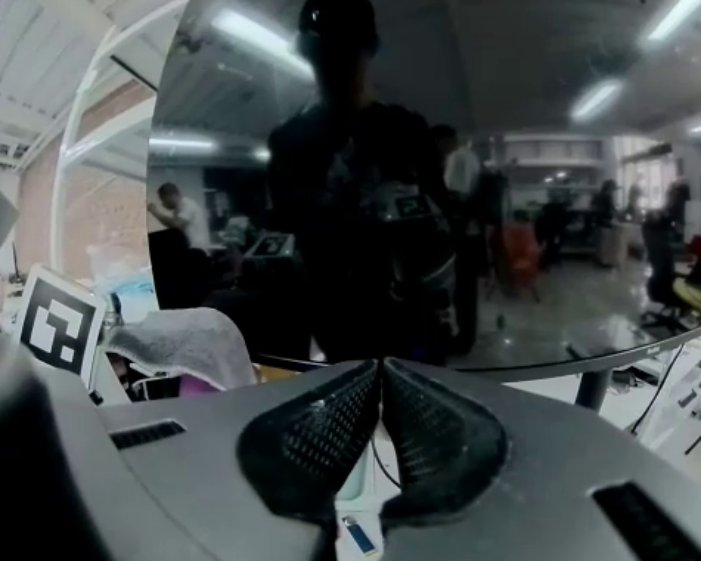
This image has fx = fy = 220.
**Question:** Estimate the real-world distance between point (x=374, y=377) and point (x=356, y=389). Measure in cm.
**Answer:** 1.4 cm

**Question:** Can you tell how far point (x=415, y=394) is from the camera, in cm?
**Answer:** 8.9 cm

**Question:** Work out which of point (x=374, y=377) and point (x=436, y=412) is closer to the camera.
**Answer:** Point (x=436, y=412)

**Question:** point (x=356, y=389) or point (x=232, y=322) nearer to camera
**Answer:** Point (x=356, y=389)

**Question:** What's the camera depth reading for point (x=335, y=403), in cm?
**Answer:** 8.4 cm

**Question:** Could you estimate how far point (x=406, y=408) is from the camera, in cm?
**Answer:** 9.5 cm

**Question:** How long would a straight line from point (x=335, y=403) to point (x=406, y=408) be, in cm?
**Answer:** 3.4 cm

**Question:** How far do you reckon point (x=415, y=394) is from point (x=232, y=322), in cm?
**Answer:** 21.0 cm

